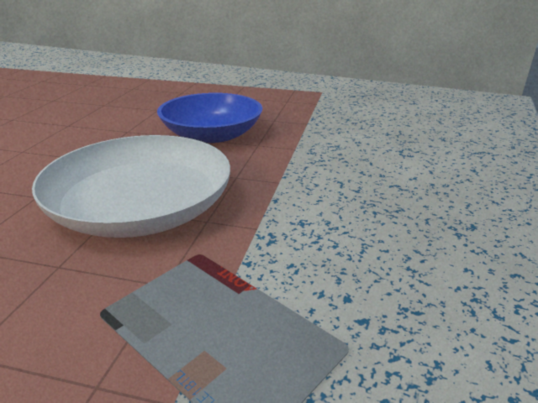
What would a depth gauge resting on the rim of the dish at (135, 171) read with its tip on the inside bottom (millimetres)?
15
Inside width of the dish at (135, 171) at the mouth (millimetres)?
102
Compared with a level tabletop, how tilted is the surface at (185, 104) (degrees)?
61
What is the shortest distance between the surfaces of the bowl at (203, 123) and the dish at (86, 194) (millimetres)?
15
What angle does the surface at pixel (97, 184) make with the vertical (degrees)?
90
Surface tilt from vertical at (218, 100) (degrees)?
28
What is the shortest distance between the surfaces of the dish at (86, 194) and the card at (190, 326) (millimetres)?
19
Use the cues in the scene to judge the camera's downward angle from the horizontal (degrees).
31
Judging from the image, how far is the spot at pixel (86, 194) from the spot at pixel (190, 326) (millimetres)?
121
